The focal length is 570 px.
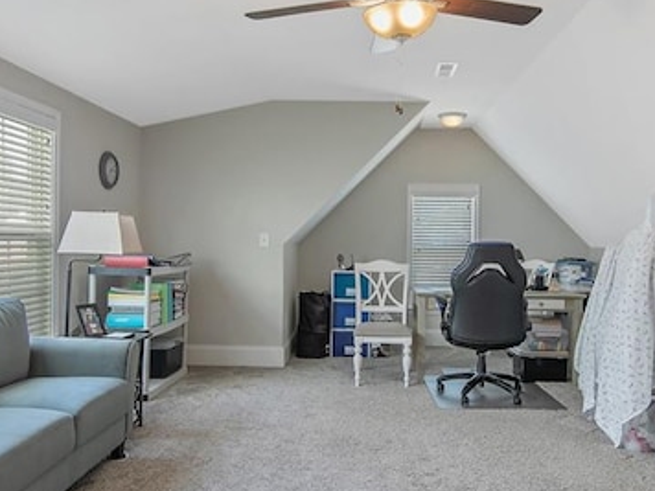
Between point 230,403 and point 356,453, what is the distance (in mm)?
1247

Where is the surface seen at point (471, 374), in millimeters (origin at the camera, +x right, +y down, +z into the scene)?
(1138, 1010, 4422)

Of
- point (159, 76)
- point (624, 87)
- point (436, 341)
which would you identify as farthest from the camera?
point (436, 341)

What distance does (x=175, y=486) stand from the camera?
2.72 m

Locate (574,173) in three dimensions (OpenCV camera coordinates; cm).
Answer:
(209, -60, 472)

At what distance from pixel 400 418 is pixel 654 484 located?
152cm

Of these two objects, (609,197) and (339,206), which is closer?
(609,197)

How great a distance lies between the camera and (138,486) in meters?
2.71

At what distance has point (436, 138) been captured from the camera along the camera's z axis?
6395mm

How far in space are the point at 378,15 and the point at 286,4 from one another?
830 mm

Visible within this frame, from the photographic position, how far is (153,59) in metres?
3.66

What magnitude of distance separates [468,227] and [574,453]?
11.7 feet

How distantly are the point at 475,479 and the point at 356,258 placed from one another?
377 cm

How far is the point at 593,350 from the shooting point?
144 inches

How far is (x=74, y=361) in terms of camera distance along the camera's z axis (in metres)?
3.10

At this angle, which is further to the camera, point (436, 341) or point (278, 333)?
point (436, 341)

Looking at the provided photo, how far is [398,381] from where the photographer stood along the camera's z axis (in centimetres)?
470

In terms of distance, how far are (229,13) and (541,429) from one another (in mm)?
3047

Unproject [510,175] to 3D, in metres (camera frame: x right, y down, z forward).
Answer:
(2.08, -0.79, 6.36)

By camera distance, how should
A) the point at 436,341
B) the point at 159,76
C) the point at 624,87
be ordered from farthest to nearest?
the point at 436,341 → the point at 159,76 → the point at 624,87

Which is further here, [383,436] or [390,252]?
[390,252]

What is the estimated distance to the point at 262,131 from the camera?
518 cm

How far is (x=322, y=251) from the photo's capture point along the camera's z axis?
21.1 feet
